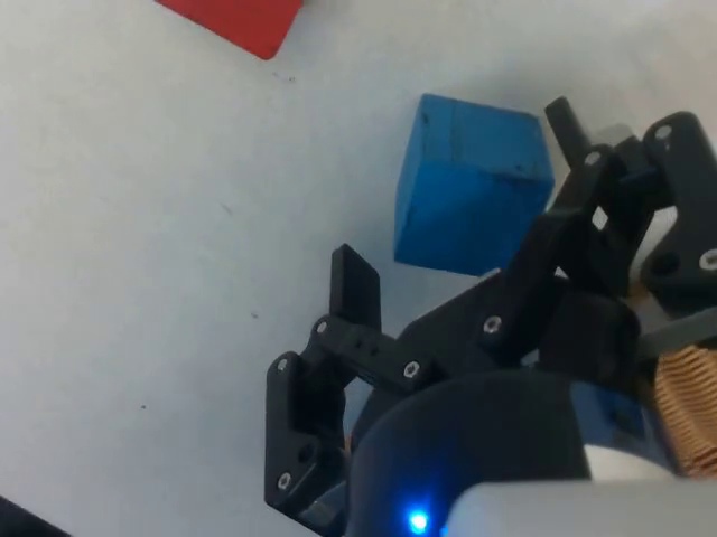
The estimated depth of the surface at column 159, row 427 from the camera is 437 millimetres.
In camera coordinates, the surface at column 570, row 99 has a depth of 272 millimetres.
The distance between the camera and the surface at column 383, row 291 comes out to 348 millimetres.
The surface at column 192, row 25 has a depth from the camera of 263 millimetres.
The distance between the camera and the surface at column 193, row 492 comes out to 486 millimetres.
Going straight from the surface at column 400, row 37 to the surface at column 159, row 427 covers 295 millimetres.
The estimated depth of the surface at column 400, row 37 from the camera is 260 millimetres.
